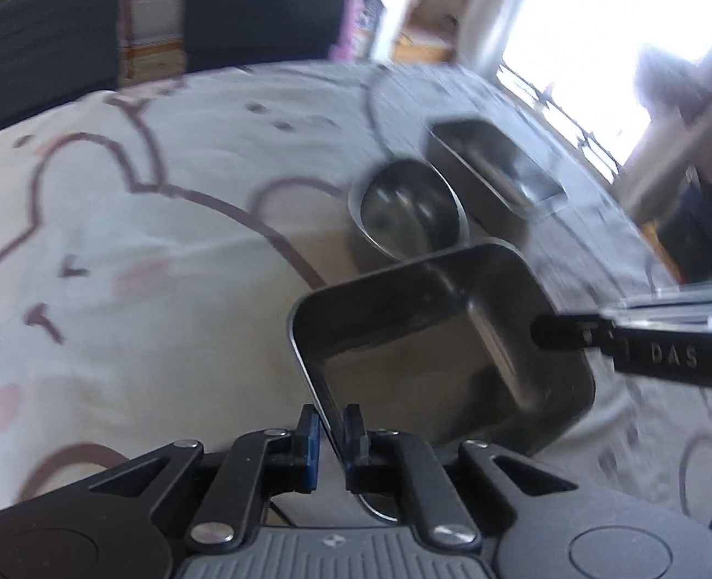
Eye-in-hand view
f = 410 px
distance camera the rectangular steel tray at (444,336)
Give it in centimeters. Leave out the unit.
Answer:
22.2
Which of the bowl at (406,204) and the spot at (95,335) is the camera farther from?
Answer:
bowl at (406,204)
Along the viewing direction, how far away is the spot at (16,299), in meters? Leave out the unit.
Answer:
0.218
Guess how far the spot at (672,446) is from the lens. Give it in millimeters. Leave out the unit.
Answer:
283
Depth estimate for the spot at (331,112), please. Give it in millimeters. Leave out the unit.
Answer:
426
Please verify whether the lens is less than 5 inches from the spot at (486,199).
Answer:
no
